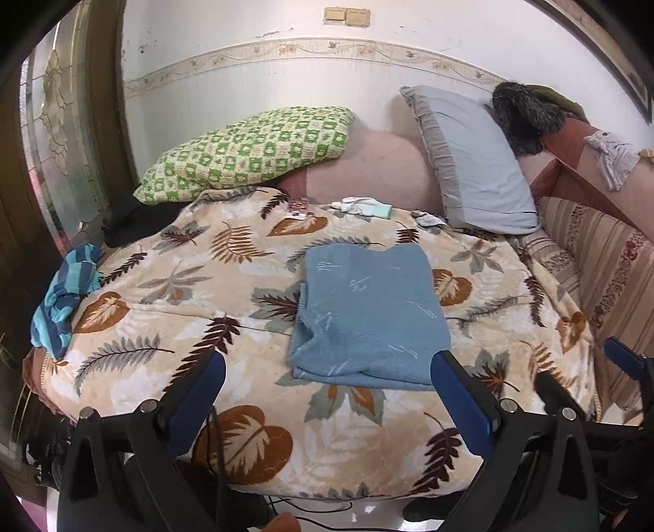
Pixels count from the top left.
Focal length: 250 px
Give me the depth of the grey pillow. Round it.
59 centimetres
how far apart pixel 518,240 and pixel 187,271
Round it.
93 centimetres
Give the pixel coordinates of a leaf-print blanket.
172,287
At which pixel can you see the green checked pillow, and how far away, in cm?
249,152, 61 centimetres
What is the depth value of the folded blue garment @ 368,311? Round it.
39 centimetres
